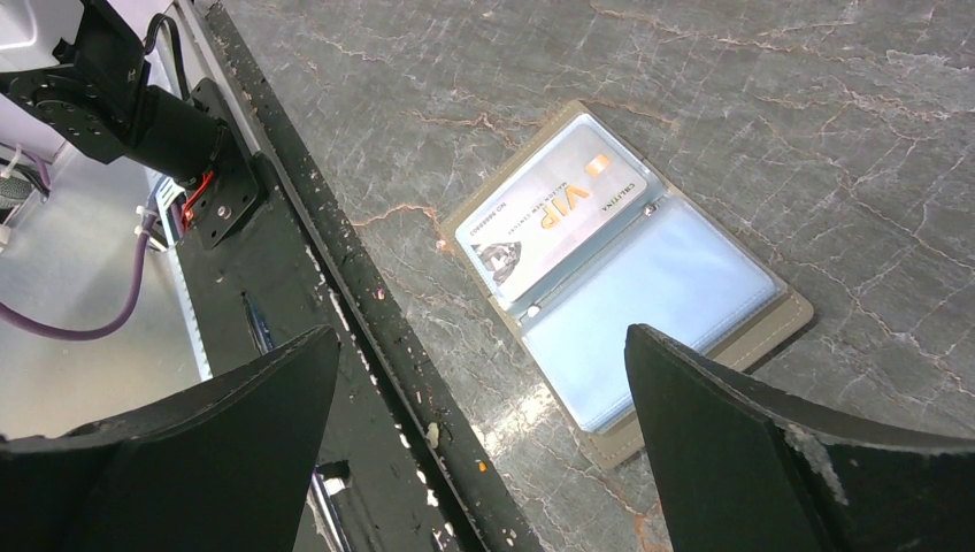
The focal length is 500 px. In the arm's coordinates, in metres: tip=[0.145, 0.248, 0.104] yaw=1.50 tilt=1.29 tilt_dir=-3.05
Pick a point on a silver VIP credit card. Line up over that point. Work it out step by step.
Silver VIP credit card: pixel (577, 183)
Spot straight below the gripper: (569, 374)
Offset right in the image ~ 0.009 m
Offset up in the image ~ 0.093 m
Image right, in the arm's axes = (cos(yaw), sin(yaw)) = (cos(1.50), sin(1.50)) = (0.071, 0.997)
Image up, in the arm's axes = (-sin(yaw), cos(yaw)) = (-0.997, 0.071)
Move = offset right * image right + offset up * image up = 0.009 * (0.071, 0.997) + 0.093 * (-0.997, 0.071) = (-0.092, 0.016) m
Goal = tip + move = (0.145, 0.248) + (-0.092, 0.016) = (0.053, 0.264) m
Length of the move = sqrt((-0.092)**2 + 0.016**2) = 0.093 m
Already lined up (within 0.02 m)? 0.093 >= 0.02, so no
